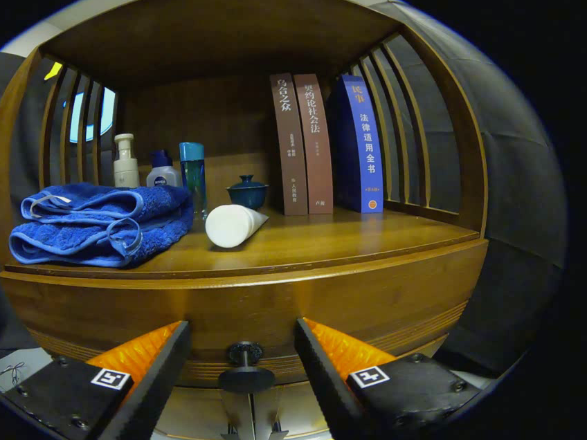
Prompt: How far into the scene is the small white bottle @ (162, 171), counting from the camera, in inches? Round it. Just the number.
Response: 13

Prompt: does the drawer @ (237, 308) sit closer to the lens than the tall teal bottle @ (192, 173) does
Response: yes

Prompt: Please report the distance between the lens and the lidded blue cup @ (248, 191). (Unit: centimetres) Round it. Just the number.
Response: 35

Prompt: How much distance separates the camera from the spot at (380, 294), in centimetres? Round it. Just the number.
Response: 15

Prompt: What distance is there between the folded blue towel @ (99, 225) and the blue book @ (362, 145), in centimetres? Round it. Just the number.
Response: 35

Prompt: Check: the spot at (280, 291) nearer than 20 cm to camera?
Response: yes

